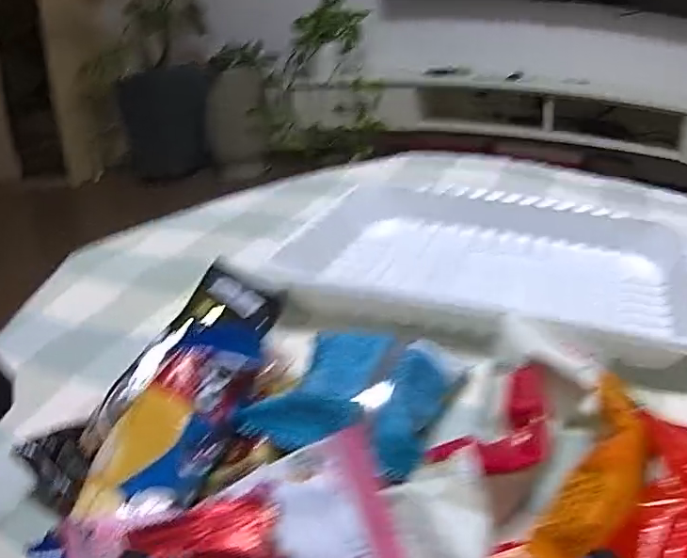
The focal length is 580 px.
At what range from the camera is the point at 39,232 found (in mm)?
2245

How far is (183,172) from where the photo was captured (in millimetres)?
2535

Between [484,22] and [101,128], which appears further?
[101,128]

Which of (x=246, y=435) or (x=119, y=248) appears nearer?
(x=246, y=435)

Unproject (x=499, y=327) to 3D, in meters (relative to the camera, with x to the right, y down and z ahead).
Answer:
(0.087, 0.026, 0.313)

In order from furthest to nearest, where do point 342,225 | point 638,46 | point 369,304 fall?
1. point 638,46
2. point 342,225
3. point 369,304

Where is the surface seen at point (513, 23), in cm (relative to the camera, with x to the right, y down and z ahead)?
(65.7, -105.9, 210.1)

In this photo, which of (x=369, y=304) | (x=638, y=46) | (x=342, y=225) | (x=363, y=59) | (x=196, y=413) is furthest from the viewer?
(x=363, y=59)

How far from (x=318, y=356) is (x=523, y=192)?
38.7 cm

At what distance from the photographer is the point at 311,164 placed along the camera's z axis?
2.38 meters

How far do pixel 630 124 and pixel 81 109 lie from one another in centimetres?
260.8

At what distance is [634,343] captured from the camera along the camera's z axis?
0.28 m

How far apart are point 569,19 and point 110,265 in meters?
2.11

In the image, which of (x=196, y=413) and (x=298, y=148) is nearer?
(x=196, y=413)

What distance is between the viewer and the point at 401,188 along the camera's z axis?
0.52 meters

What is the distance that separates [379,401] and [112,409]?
4.68 inches

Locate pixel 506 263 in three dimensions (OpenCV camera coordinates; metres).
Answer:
(0.125, -0.014, 0.435)

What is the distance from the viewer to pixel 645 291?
392 mm

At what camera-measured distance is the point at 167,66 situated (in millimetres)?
2388

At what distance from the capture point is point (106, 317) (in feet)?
1.39

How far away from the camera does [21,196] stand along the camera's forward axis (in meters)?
2.88

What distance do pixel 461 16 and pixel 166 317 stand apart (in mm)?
2163

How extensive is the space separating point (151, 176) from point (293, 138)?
2.362ft
